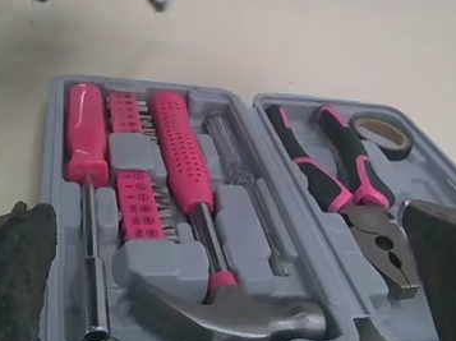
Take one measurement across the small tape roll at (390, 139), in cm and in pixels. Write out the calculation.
True size ≈ 4.3 cm
Edges: (360, 116), (408, 153)
Size in the image = √((408 − 360)² + (153 − 116)²) = 61 px
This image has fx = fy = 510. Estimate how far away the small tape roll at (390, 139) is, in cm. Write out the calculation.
Distance = focal length × true size / size in the image = 510 × 4.3 / 61 = 36.0 cm
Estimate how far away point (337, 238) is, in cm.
23.9
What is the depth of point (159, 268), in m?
0.200
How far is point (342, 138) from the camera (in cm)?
31.4
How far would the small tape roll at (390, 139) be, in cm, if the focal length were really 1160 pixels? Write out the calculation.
Distance = focal length × true size / size in the image = 1160 × 4.3 / 61 = 81.8 cm
